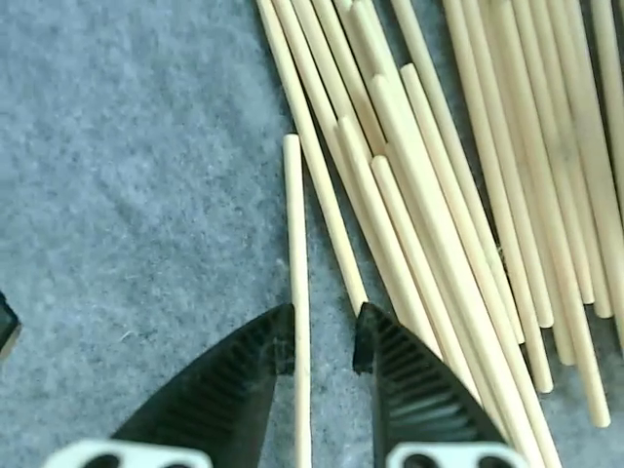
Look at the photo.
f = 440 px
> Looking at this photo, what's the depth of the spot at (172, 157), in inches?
5.8 inches.
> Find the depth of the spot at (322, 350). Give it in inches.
6.0 inches.
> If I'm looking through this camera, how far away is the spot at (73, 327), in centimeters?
14.8 centimeters.
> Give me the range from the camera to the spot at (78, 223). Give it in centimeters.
14.7 centimeters.
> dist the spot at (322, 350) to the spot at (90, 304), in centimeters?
8.0 centimeters.
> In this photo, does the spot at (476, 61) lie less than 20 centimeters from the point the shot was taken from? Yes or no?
Yes.
